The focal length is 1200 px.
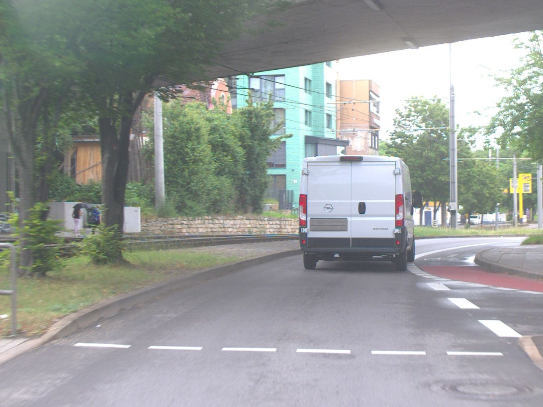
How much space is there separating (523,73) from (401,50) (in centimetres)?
1062

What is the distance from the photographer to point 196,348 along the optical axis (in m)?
11.6

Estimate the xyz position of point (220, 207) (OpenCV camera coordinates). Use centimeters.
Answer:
(-333, 25, 7810)

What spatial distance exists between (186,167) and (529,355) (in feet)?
210

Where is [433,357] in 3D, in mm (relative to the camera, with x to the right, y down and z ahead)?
(1509, 1422, 11176)

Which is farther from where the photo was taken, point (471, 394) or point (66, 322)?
point (66, 322)

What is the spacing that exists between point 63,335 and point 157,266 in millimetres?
8404

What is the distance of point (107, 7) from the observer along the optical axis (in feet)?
47.4

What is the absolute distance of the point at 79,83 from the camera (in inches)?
693

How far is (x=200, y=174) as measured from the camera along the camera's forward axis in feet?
245

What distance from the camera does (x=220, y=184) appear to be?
76.0 metres

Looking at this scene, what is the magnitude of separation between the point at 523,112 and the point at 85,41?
33.3m

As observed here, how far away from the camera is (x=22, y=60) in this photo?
1344 cm

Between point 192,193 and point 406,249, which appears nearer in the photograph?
point 406,249

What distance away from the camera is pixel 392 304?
15984 mm

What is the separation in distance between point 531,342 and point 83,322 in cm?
456

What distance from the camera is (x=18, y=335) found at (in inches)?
452

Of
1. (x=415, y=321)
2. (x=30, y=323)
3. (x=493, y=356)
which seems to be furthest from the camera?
(x=415, y=321)

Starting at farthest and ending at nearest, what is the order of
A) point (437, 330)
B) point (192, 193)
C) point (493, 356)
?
1. point (192, 193)
2. point (437, 330)
3. point (493, 356)

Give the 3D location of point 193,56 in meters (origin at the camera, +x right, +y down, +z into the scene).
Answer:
(-1.13, -2.11, 17.27)

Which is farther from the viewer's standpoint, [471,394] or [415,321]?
[415,321]

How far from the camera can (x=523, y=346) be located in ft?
40.0

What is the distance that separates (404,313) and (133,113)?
6.25 metres
